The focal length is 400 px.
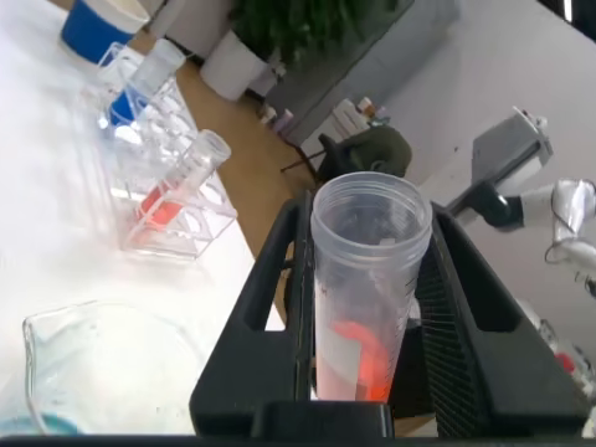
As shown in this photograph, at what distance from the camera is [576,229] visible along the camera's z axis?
4.411 ft

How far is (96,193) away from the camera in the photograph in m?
0.392

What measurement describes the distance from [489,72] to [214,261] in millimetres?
3357

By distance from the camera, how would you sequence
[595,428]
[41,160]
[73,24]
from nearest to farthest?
1. [41,160]
2. [73,24]
3. [595,428]

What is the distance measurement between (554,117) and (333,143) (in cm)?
162.8

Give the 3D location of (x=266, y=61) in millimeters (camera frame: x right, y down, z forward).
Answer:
(-230, -1212, 3054)

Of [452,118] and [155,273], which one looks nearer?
[155,273]

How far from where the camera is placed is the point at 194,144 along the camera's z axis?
34.7cm

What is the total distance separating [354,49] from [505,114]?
1.730m

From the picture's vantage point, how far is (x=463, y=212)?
1831 mm

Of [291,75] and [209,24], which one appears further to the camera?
[291,75]

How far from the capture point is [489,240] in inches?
111.19

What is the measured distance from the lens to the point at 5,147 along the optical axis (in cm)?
35.5

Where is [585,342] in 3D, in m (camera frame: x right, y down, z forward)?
(1.824, 0.753, 2.384)

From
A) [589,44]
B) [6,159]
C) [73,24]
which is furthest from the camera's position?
[589,44]

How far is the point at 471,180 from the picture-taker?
178.1 cm

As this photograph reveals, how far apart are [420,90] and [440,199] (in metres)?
1.948

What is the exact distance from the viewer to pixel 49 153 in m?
0.385

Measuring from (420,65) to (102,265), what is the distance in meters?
3.639

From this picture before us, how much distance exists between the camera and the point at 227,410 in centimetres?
7.4

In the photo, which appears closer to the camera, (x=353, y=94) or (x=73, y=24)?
(x=73, y=24)

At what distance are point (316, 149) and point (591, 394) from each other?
256.7 cm

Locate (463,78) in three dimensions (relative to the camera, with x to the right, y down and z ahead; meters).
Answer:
(1.370, -1.195, 3.223)
